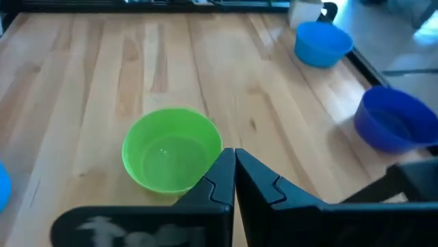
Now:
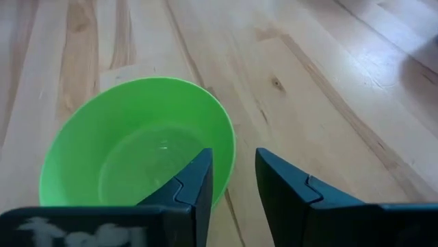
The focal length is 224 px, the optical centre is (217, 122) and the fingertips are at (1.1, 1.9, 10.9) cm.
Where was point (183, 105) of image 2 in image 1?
[197, 126]
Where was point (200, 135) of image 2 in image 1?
[202, 145]
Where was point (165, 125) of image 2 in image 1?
[183, 135]
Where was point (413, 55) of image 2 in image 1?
[339, 124]
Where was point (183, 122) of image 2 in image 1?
[194, 136]
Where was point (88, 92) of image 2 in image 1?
[136, 104]
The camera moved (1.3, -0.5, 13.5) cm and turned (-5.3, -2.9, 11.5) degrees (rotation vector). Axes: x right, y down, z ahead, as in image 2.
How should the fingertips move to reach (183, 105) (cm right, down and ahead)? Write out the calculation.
In image 1: (197, 126)
Lens distortion: small
Without the rotation = (197, 126) rotated by (5.3, 2.9, -11.5) degrees = (207, 108)
Disparity in x = 207 - 183 = 24 px
Pixels from centre = 207 - 217 = -10 px
Depth = (focal length * move right - pixels from centre * move ahead) / disparity = (224 * 1.3 - (-10) * 13.5) / 24 = (291.2 - (-135)) / 24 = 426.2 / 24 = 17.8 cm
Right of the camera = (x - centre x) * depth / focal length = (183 - 217) * 17.8 / 224 = -2.7 cm
Down from the camera = (y - centre y) * depth / focal length = (105 - 122) * 17.8 / 224 = -1.4 cm
From the fingertips = (right, down, depth) - fingertips = (-2.7, -1.4, 17.8) - (1.1, 1.9, 10.9) = (-3.8, -3.3, 6.9) cm
Would the fingertips close on that exact spot? no
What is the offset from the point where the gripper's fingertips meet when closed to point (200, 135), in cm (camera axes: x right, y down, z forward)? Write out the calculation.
In image 1: (202, 145)
Lens distortion: small
Without the rotation = (202, 145) rotated by (5.3, 2.9, -11.5) degrees = (216, 126)
Disparity in x = 216 - 200 = 16 px
Pixels from centre = 216 - 217 = -1 px
Depth = (focal length * move right - pixels from centre * move ahead) / disparity = (224 * 1.3 - (-1) * 13.5) / 16 = (291.2 - (-13.5)) / 16 = 304.7 / 16 = 19.0 cm
Right of the camera = (x - centre x) * depth / focal length = (200 - 217) * 19.0 / 224 = -1.4 cm
Down from the camera = (y - centre y) * depth / focal length = (135 - 122) * 19.0 / 224 = 1.1 cm
From the fingertips = (right, down, depth) - fingertips = (-1.4, 1.1, 19.0) - (1.1, 1.9, 10.9) = (-2.5, -0.8, 8.1) cm
Would the fingertips close on that exact spot? no
